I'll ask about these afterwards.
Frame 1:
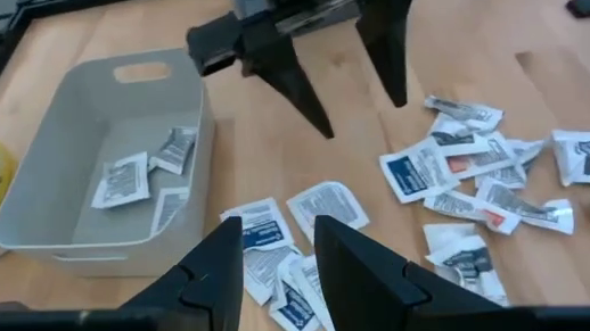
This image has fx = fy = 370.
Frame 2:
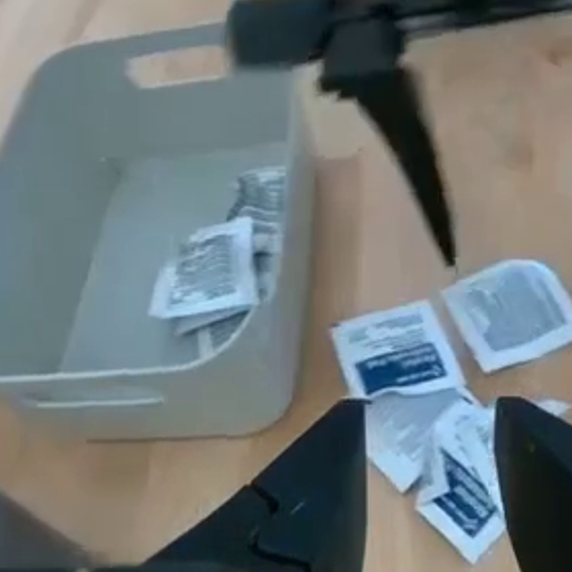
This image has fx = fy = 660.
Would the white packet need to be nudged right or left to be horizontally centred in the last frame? Left.
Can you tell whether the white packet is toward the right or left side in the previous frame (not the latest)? Right.
